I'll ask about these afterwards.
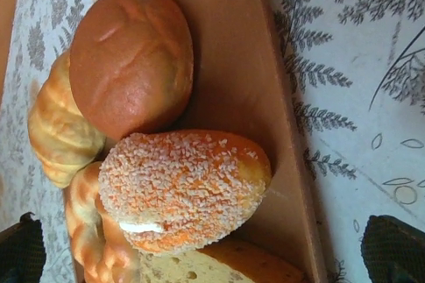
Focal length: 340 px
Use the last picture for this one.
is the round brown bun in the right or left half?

left

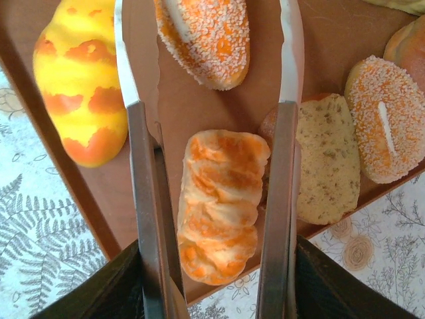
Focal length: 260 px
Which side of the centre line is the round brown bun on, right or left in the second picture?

right

